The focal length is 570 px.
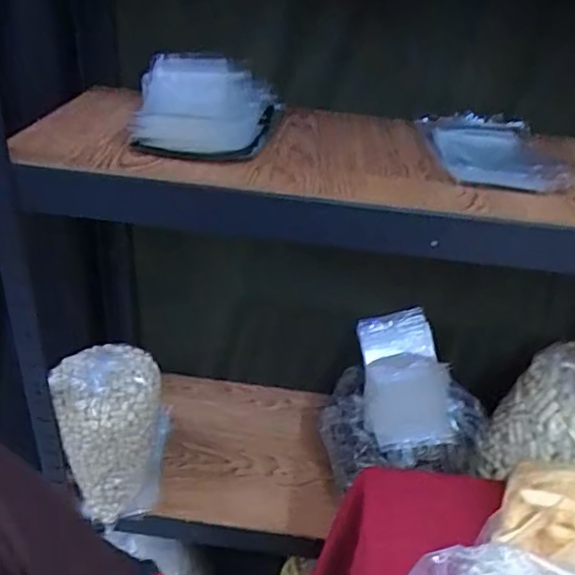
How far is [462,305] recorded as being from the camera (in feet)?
3.120

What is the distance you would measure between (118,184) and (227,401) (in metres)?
0.557

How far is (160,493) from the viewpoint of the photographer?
2.769 ft

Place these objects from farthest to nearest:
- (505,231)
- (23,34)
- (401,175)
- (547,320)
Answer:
1. (547,320)
2. (23,34)
3. (401,175)
4. (505,231)

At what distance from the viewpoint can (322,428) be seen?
0.874m

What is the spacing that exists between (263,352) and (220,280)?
189 mm

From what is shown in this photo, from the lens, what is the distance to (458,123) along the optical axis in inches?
28.70

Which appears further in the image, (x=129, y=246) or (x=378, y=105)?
(x=378, y=105)

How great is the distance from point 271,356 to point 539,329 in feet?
1.575

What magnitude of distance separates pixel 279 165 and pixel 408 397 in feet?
1.168

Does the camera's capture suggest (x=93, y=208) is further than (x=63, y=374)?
No

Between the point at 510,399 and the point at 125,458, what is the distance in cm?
56.0

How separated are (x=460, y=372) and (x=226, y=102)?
63.5 cm

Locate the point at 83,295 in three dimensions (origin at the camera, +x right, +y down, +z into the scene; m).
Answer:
(-0.381, 0.015, 1.066)

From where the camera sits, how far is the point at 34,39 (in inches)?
32.04

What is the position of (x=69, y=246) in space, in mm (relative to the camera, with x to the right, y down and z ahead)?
(-374, -70, 979)

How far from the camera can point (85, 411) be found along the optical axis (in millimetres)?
723

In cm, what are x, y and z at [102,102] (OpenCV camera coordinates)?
(-23.9, -23.9, 74.0)

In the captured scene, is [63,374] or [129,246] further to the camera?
[129,246]

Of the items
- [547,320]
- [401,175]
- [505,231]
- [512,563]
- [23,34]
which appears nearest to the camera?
[512,563]

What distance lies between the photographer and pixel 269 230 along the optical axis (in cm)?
56.1

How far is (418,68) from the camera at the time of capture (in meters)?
1.045

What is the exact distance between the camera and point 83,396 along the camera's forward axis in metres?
0.738
